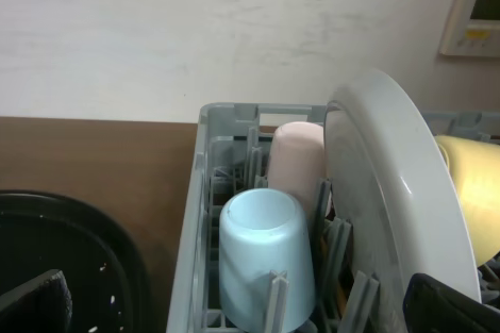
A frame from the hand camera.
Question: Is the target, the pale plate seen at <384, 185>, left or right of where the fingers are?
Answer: Pretty sure it's right.

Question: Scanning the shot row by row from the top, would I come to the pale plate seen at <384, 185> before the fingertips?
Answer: Yes.

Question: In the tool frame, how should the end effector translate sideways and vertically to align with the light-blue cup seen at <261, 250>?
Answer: It's 0.7 in to the right and 2.5 in down.

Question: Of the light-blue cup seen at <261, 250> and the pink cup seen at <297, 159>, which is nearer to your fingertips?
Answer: Pretty sure it's the light-blue cup.

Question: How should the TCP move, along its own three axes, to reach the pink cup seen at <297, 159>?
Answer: Measured from the fingertips in the gripper frame, the pink cup seen at <297, 159> lies 2.3 in to the right, 2.3 in down and 8.7 in forward.

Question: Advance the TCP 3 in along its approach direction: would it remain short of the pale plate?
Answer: no

